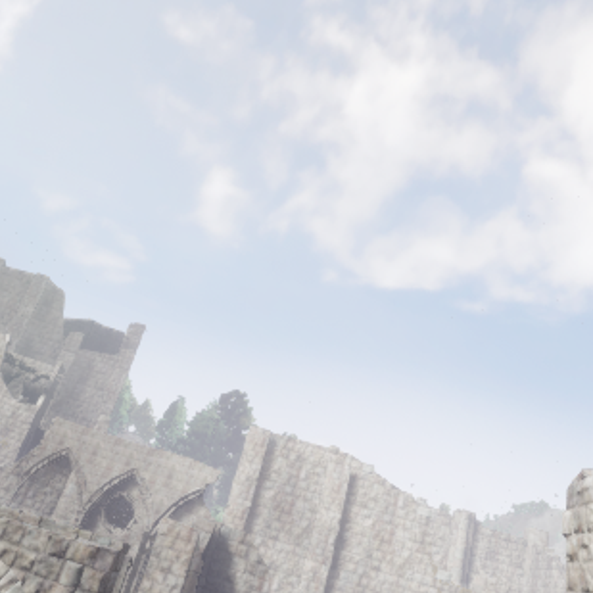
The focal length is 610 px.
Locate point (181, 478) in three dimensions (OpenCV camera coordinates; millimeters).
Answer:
(-6649, 10347, 36635)

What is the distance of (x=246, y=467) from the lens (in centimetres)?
3678

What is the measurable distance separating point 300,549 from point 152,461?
968 centimetres

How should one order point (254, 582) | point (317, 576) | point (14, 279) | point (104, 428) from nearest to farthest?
point (254, 582)
point (317, 576)
point (104, 428)
point (14, 279)

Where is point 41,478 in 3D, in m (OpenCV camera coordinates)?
(-14.38, 10.13, 35.81)

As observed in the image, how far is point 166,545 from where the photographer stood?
20.9 m

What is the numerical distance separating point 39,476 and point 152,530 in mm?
7095

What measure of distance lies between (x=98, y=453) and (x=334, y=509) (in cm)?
1384

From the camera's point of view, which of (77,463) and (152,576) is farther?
(77,463)

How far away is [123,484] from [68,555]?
20.6 metres

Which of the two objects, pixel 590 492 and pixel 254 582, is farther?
pixel 254 582

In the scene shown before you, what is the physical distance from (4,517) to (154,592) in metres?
5.87

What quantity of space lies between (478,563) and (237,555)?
2423 centimetres

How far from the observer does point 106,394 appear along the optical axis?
5680 cm

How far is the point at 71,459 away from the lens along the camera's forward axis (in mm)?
36186

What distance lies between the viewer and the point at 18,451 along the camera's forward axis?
4502 cm

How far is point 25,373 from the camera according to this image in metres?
48.9

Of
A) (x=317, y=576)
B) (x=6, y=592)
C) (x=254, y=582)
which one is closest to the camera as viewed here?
(x=6, y=592)

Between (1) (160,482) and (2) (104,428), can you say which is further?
(2) (104,428)

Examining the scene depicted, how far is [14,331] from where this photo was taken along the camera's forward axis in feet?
183

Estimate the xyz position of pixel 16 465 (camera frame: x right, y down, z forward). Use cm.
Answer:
(-1574, 935, 3562)

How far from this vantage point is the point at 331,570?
34997 millimetres

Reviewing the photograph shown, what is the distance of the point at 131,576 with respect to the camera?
29.4 m
